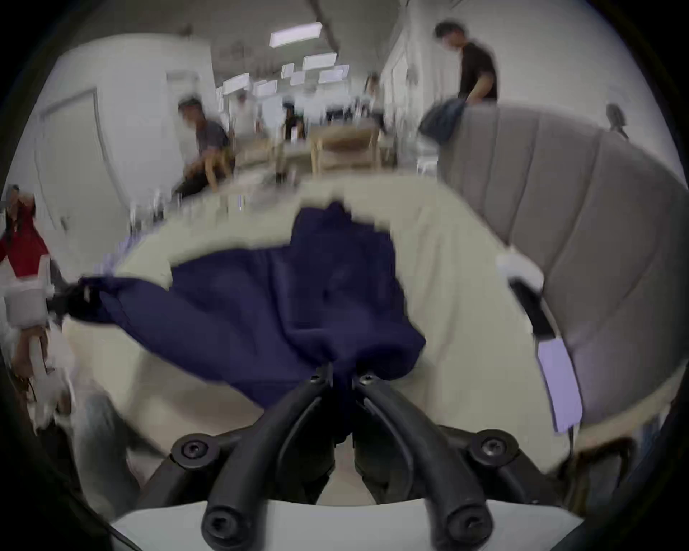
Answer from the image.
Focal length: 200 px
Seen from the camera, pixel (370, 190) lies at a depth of 71.3 cm.
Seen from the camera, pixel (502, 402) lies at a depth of 18.6 cm.
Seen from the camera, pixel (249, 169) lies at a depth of 182.3 cm.
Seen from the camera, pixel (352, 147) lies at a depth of 147.4 cm.
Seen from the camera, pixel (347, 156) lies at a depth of 142.5 cm.
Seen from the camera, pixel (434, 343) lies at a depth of 26.9 cm.
